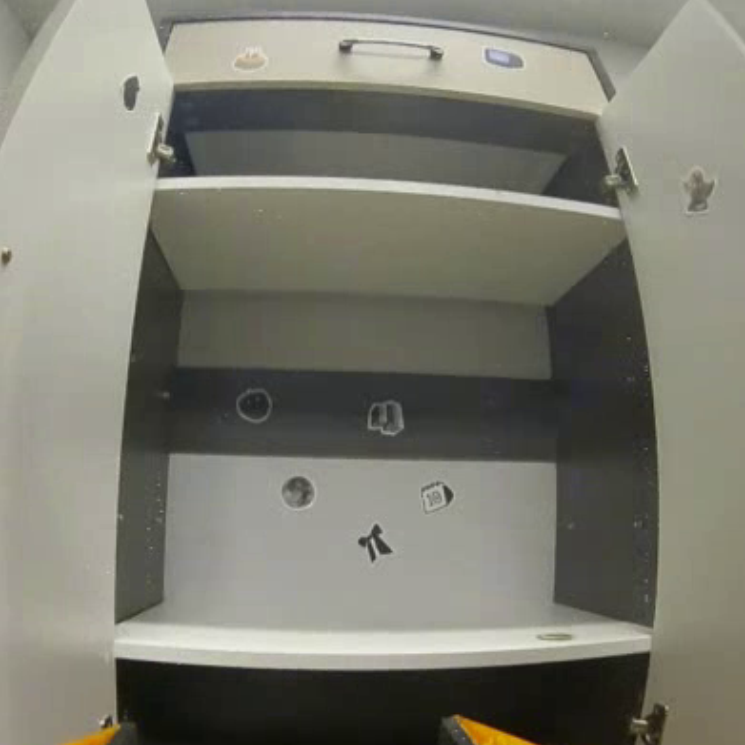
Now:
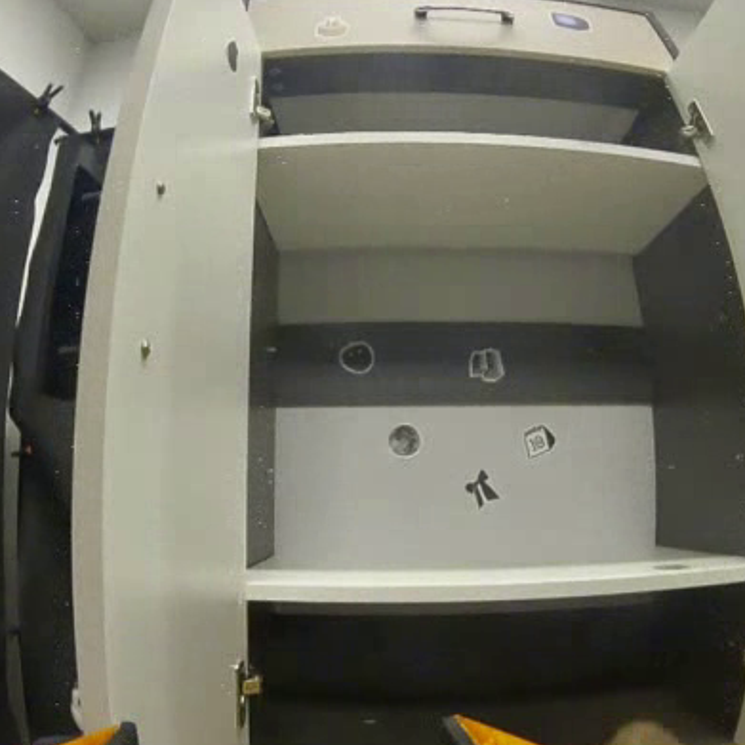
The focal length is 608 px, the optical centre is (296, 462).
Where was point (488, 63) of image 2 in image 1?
[410, 102]
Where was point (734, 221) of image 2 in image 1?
[648, 278]
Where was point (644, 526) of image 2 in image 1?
[541, 586]
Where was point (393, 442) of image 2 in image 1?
[286, 494]
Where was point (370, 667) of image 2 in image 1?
[253, 718]
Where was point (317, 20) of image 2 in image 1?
[237, 51]
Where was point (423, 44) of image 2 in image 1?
[343, 81]
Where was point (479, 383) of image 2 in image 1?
[378, 436]
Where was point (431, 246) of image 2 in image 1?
[337, 291]
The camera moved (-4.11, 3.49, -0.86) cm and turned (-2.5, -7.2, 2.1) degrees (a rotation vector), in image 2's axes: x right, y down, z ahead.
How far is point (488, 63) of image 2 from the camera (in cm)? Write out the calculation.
Match in image 1: (410, 102)
Lens distortion: too large to triangulate
Estimated depth ≈ 51.8 cm
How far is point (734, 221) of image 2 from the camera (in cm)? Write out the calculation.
Match in image 1: (648, 278)
Lens distortion: too large to triangulate
Estimated depth ≈ 41.1 cm
